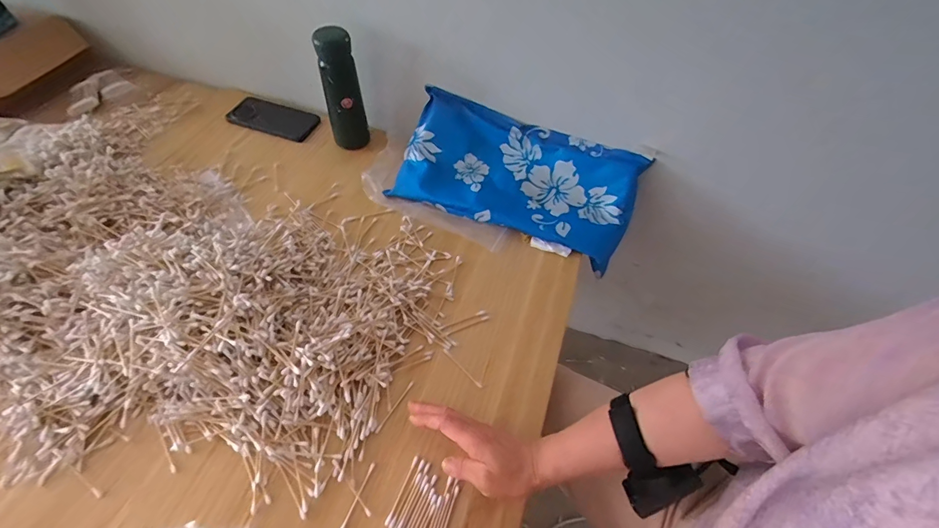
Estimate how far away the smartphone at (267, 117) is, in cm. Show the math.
Edges: (232, 108), (313, 130)
True size across the view ≈ 14.9 cm
Size in the image = √((313 − 232)² + (130 − 108)²) = 84 px
Focal length ≈ 410 px
Distance from the camera = focal length × true size / size in the image = 410 × 14.9 / 84 = 72.7 cm
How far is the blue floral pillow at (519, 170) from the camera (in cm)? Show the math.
Edges: (410, 137), (630, 221)
True size across the view ≈ 37.1 cm
Size in the image = √((630 − 410)² + (221 − 137)²) = 235 px
Distance from the camera = focal length × true size / size in the image = 410 × 37.1 / 235 = 64.7 cm
